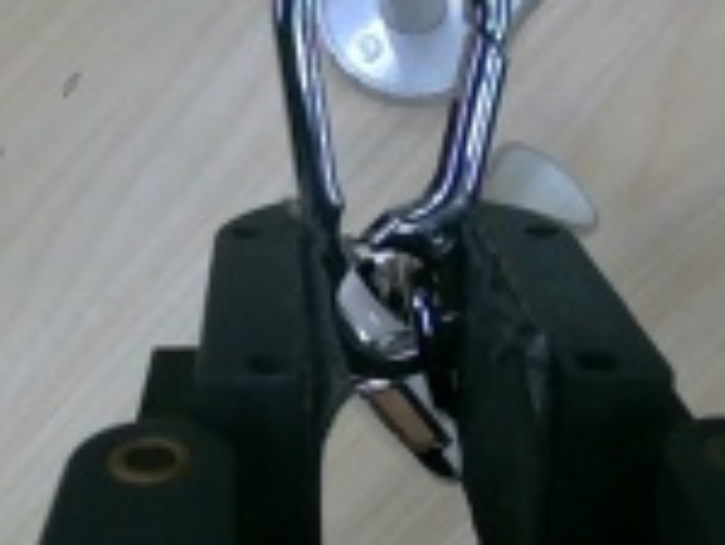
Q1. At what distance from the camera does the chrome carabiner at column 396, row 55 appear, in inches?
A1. Its depth is about 12.2 inches.

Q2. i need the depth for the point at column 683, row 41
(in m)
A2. It's 0.315 metres away.

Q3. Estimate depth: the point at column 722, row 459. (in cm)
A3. It's roughly 7.5 centimetres from the lens.

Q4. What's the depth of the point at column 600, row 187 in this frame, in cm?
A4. 31.6 centimetres, roughly.

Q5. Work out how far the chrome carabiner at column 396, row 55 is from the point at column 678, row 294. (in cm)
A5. Around 10.8 centimetres.

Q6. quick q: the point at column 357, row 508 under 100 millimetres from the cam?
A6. no

